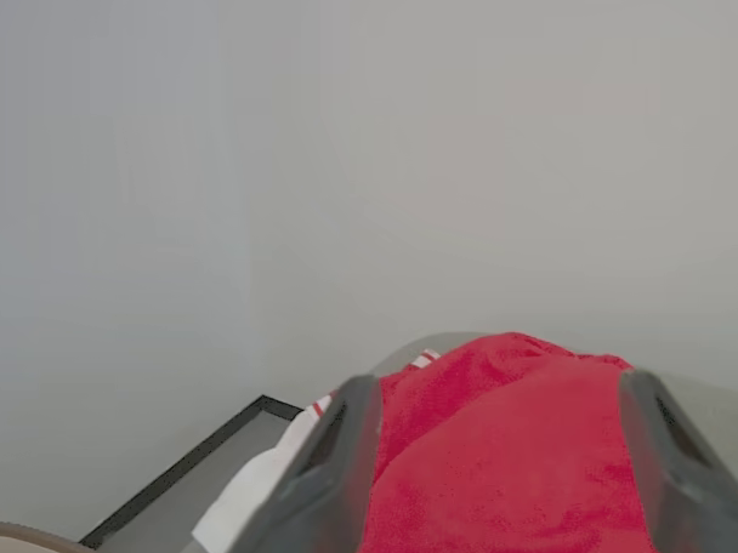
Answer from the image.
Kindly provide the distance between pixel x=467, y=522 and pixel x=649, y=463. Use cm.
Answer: Close to 20.3 cm.
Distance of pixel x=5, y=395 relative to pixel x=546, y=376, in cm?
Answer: I get 53.0 cm.
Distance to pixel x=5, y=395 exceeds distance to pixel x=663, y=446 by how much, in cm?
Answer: It's 55.4 cm deeper.
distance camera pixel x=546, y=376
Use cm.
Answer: Pixel x=546, y=376 sits about 32.9 cm away.
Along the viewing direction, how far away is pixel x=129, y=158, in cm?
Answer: Roughly 66.7 cm.
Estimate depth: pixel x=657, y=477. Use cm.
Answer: Approximately 7.4 cm.
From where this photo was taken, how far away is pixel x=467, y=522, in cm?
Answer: I'd say 26.3 cm.
